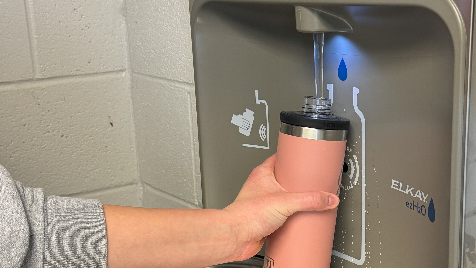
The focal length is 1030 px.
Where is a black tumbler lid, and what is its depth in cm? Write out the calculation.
Pixel: (315, 120)
Edges: (279, 117), (350, 124)
Span in the image = sqrt((350 - 279)**2 + (124 - 117)**2) = 71 px
Physical span ~ 7.1 cm
Depth = focal length * physical span / span in the image = 1030 * 7.1 / 71 = 103.0 cm
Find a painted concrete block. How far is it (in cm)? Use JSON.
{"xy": [158, 13], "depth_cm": 147.8}
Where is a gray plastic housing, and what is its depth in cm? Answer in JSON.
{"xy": [390, 59], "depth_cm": 102.5}
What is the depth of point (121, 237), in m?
1.056
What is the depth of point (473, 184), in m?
0.961
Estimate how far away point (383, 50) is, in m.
1.028
